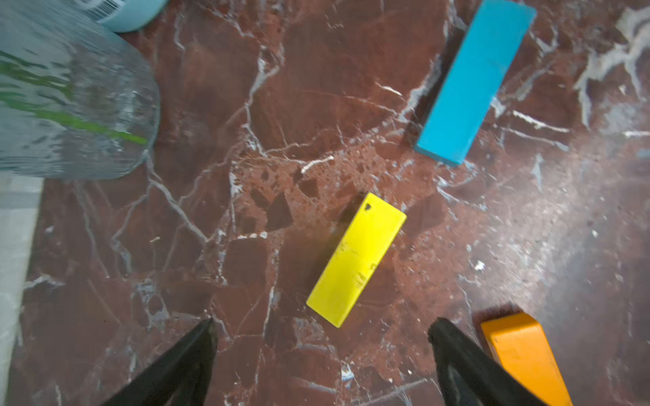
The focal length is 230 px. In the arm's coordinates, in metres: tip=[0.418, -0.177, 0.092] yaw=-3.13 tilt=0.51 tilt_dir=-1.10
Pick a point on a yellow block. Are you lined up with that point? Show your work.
Yellow block: at (357, 260)
Spot straight below the gripper: (347, 276)
Gap right in the image: about 0.007 m
Gap up in the image: about 0.012 m
Image right, in the arm's axes = (cos(yaw), sin(yaw)) = (cos(-3.13), sin(-3.13)) = (-1.000, -0.012)
Image up, in the arm's axes = (-sin(yaw), cos(yaw)) = (0.012, -1.000)
Move = gap right * image right + gap up * image up = 0.007 * (-1.000, -0.012) + 0.012 * (0.012, -1.000) = (-0.007, -0.012) m
New position = tip + move = (0.418, -0.177) + (-0.007, -0.012) = (0.411, -0.189) m
Length of the move = sqrt((-0.007)^2 + (-0.012)^2) = 0.014 m
Lined up (within 0.02 m)? 0.014 < 0.02, so yes
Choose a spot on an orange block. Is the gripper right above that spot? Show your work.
Orange block: at (520, 359)
Spot straight below the gripper: (347, 276)
Gap right in the image: about 0.106 m
Gap up in the image: about -0.040 m
Image right, in the arm's axes = (cos(yaw), sin(yaw)) = (cos(-3.13), sin(-3.13)) = (-1.000, -0.012)
Image up, in the arm's axes = (-sin(yaw), cos(yaw)) = (0.012, -1.000)
Move = gap right * image right + gap up * image up = 0.106 * (-1.000, -0.012) + (-0.040) * (0.012, -1.000) = (-0.106, 0.039) m
New position = tip + move = (0.418, -0.177) + (-0.106, 0.039) = (0.312, -0.138) m
Length of the move = sqrt((-0.106)^2 + 0.039^2) = 0.113 m
Lined up (within 0.02 m)? 0.113 >= 0.02, so no
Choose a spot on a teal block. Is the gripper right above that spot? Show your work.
Teal block: at (471, 84)
Spot straight below the gripper: (347, 276)
Gap right in the image: about 0.076 m
Gap up in the image: about 0.116 m
Image right, in the arm's axes = (cos(yaw), sin(yaw)) = (cos(-3.13), sin(-3.13)) = (-1.000, -0.012)
Image up, in the arm's axes = (-sin(yaw), cos(yaw)) = (0.012, -1.000)
Move = gap right * image right + gap up * image up = 0.076 * (-1.000, -0.012) + 0.116 * (0.012, -1.000) = (-0.075, -0.117) m
New position = tip + move = (0.418, -0.177) + (-0.075, -0.117) = (0.343, -0.294) m
Length of the move = sqrt((-0.075)^2 + (-0.117)^2) = 0.139 m
Lined up (within 0.02 m)? 0.139 >= 0.02, so no
